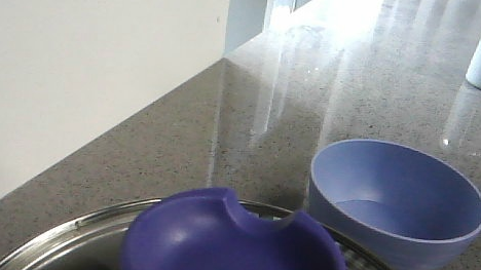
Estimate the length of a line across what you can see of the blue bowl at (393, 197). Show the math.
Actual span ≈ 14.7 cm
Opposite edges: (320, 151), (466, 247)
Span in the image = sqrt((466 - 320)^2 + (247 - 151)^2) = 175 px
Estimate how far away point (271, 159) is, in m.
0.55
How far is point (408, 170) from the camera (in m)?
0.49
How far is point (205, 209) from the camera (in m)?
0.15
